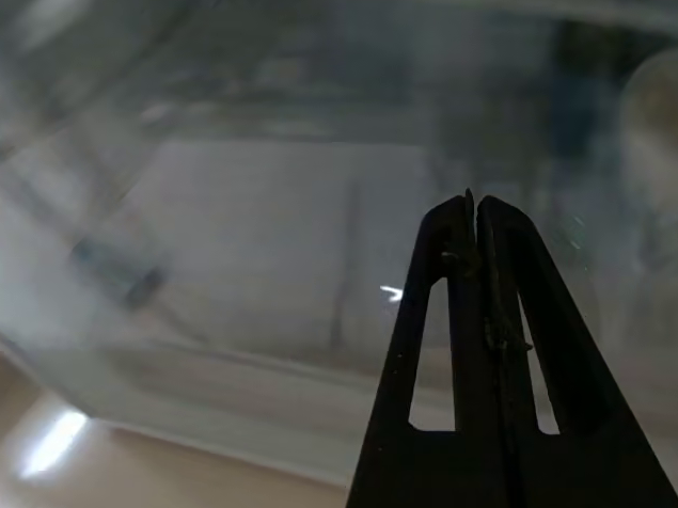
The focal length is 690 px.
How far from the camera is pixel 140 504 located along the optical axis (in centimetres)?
38.3

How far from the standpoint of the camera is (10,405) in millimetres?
435

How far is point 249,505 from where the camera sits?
1.210 feet

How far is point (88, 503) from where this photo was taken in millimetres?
389

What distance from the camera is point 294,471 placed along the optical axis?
1.221ft

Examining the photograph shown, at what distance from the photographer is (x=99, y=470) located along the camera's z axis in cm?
39.8

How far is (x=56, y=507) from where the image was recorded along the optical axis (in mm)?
392
